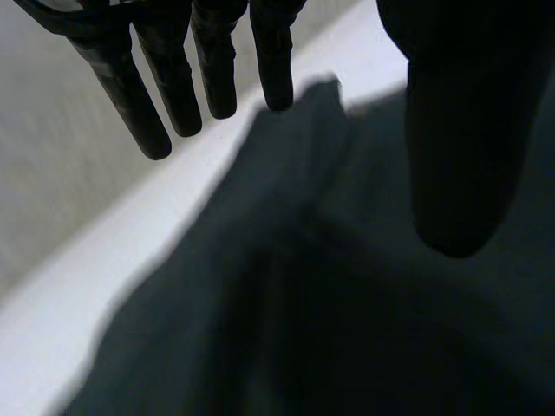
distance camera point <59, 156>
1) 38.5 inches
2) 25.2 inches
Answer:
2
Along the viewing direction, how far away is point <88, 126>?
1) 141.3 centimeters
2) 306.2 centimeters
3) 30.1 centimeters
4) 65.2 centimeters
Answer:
4
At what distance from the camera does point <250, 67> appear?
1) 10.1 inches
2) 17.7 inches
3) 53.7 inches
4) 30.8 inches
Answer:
4
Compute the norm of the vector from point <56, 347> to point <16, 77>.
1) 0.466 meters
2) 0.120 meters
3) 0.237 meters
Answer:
1
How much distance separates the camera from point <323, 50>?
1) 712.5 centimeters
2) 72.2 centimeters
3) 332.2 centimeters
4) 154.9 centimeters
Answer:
2
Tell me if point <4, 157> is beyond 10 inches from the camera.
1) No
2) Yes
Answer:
2
